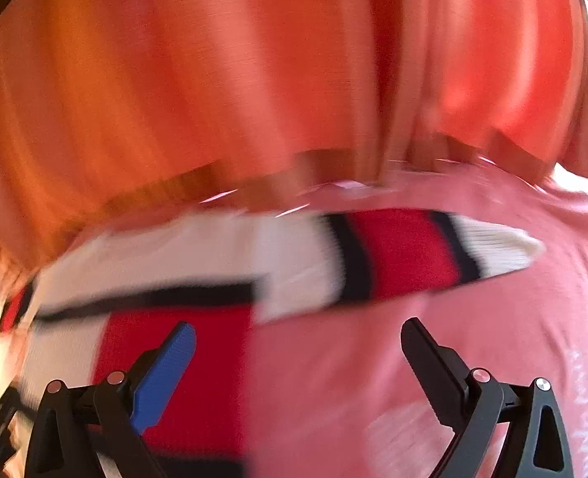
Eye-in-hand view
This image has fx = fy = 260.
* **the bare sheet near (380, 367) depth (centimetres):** 20.9
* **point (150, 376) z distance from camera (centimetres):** 6.4
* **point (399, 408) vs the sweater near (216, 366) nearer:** point (399, 408)
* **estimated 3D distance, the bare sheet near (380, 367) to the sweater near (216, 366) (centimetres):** 15.7
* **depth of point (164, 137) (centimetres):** 35.4
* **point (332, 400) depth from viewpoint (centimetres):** 19.4
